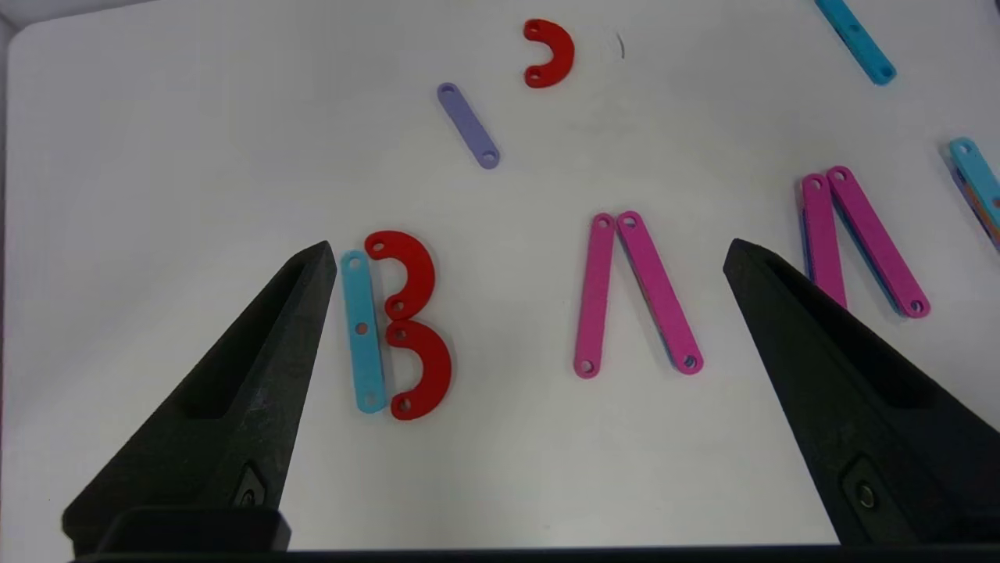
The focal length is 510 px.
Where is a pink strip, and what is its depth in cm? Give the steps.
Pixel: (654, 282)
Edges: (624, 212), (693, 373)
Apparent span = √((693 − 624)² + (373 − 212)²) = 175 px
True span ≈ 13.2 cm
Depth = focal length × true span ÷ apparent span = 510 × 13.2 ÷ 175 = 38.5 cm
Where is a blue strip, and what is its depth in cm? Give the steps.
Pixel: (362, 329)
Edges: (352, 251), (373, 412)
Apparent span = √((373 − 352)² + (412 − 251)²) = 162 px
True span ≈ 12.0 cm
Depth = focal length × true span ÷ apparent span = 510 × 12.0 ÷ 162 = 37.8 cm
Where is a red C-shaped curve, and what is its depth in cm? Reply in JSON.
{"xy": [543, 32], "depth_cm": 44.8}
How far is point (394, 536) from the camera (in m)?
0.34
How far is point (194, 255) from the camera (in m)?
0.40
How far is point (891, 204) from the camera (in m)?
0.40
